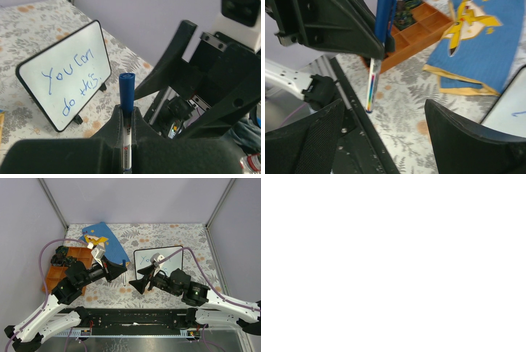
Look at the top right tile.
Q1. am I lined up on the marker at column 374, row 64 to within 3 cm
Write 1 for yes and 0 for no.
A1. 1

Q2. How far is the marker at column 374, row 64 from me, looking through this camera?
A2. approx. 16.3 cm

